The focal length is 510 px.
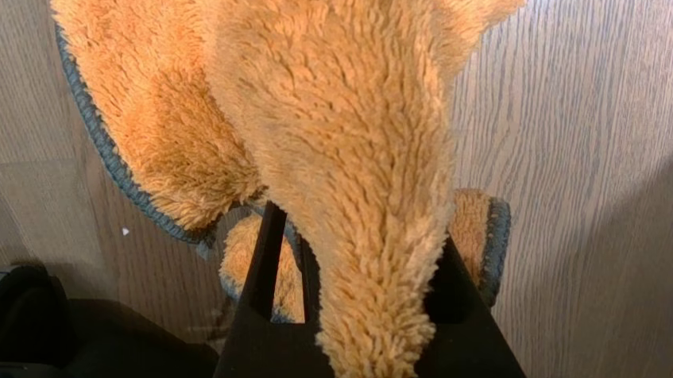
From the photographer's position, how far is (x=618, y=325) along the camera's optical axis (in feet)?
1.942

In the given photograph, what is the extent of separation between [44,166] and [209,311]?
22.6 centimetres

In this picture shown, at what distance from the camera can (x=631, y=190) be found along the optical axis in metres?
0.520

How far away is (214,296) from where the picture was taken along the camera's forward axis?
0.545 m

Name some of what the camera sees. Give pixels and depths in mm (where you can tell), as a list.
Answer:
- fuzzy orange cloth [309,92]
- floor [588,133]: 491 mm

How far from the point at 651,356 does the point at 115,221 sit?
24.35 inches

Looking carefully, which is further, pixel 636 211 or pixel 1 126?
pixel 636 211

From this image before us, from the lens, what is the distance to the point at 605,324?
0.591 metres

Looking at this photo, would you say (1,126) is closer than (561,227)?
Yes

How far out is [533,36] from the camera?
17.69 inches

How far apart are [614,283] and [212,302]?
0.433 metres

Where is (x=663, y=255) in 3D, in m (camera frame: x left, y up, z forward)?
(-0.339, -0.069, 0.555)

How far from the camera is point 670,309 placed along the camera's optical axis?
1.924ft

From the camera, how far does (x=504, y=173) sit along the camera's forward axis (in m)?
0.504

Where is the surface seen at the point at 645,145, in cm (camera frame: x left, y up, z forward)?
(-29.0, 4.2, 50.0)

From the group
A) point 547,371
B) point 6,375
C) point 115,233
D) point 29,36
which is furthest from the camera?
point 547,371

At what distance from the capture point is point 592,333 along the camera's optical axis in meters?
0.595

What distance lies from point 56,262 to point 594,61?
561 millimetres
